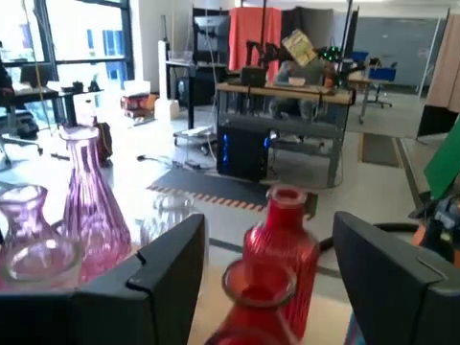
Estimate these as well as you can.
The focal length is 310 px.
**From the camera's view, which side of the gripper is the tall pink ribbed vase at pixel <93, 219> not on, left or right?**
Right.

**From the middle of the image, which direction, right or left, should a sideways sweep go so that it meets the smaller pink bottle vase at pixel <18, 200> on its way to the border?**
Left.

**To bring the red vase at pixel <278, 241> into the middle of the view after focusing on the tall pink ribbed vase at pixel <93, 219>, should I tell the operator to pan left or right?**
Right.

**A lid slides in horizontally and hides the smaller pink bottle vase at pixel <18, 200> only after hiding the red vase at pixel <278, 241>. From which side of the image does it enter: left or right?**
Right.

